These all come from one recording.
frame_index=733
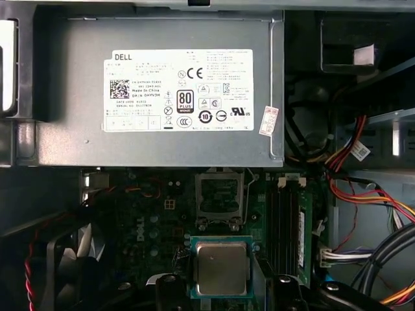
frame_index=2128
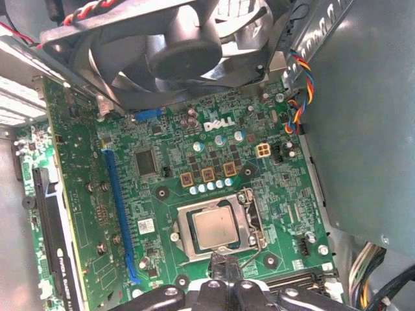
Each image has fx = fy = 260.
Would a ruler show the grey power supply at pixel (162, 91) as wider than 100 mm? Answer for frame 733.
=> no
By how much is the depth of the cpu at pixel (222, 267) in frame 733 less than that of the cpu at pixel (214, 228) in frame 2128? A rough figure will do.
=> 59 mm
